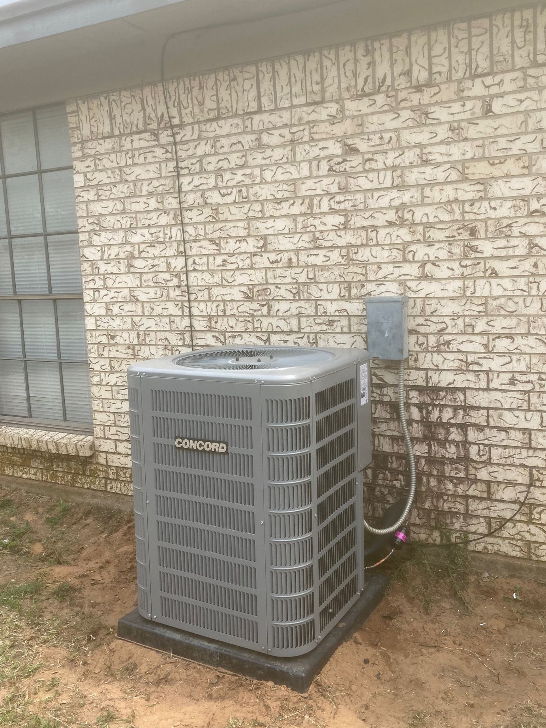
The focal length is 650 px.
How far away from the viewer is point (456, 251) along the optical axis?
341 cm

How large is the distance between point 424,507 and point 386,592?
1.76 feet

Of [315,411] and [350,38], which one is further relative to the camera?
[350,38]

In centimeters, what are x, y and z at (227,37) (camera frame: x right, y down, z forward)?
(-26, -187, 367)

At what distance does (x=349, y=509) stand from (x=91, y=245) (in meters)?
2.82

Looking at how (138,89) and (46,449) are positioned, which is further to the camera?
(46,449)

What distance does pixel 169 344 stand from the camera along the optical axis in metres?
4.52

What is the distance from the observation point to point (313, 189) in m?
3.77

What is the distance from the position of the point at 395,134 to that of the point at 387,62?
38 centimetres

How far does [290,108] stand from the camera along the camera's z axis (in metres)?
3.78

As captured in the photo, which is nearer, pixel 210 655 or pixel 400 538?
pixel 210 655

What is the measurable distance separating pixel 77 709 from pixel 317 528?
1247mm

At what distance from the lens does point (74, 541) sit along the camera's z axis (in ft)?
15.0

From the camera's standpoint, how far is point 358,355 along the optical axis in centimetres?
313

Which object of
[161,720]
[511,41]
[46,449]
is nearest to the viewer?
[161,720]

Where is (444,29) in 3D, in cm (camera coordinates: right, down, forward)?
(88, -172, 329)

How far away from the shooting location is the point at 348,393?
9.89 feet

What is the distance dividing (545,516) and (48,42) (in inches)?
150

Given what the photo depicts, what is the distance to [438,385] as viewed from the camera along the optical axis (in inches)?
141

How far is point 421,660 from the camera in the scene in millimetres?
2998

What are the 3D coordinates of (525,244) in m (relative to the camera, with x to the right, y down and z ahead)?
(1.28, -0.61, 3.25)

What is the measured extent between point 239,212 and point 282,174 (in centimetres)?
38

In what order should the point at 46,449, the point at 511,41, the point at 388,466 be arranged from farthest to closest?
1. the point at 46,449
2. the point at 388,466
3. the point at 511,41
